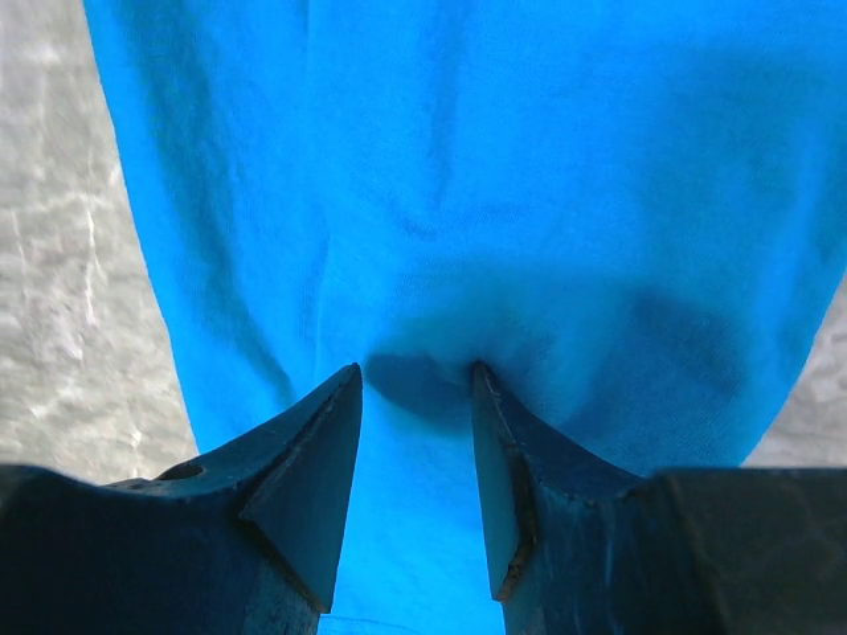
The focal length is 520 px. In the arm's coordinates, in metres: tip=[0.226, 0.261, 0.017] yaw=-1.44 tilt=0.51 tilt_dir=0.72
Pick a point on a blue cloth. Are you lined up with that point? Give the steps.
Blue cloth: pixel (584, 197)
Spot straight below the gripper: (422, 368)
Offset right in the image ≈ 0.040 m
Offset up in the image ≈ 0.052 m
Image right, in the arm's axes = (cos(yaw), sin(yaw)) = (cos(-1.44), sin(-1.44)) = (0.130, -0.991)
Image up, in the arm's axes = (-sin(yaw), cos(yaw)) = (0.991, 0.130)
Move = offset right * image right + offset up * image up = 0.040 * (0.130, -0.991) + 0.052 * (0.991, 0.130) = (0.057, -0.033) m
Target = tip + move = (0.226, 0.261) + (0.057, -0.033) = (0.283, 0.228) m
Length of the move = sqrt(0.057^2 + (-0.033)^2) = 0.066 m
Lined up (within 0.02 m)? 0.066 >= 0.02, so no
